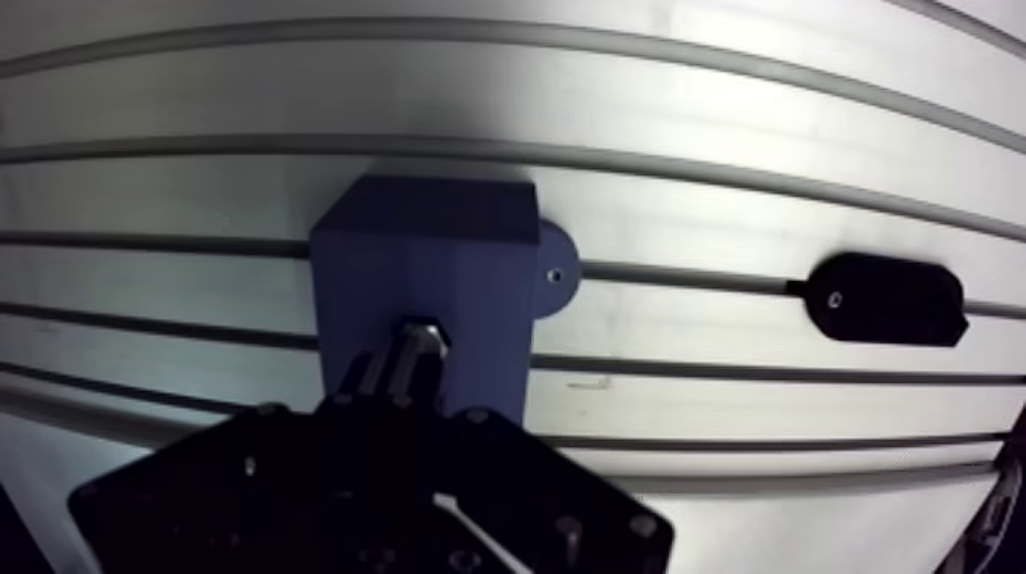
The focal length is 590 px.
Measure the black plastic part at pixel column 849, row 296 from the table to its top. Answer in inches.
1.4 inches

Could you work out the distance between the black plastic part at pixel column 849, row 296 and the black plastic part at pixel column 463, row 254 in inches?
7.5 inches

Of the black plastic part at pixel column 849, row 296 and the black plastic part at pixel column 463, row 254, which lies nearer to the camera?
the black plastic part at pixel column 463, row 254

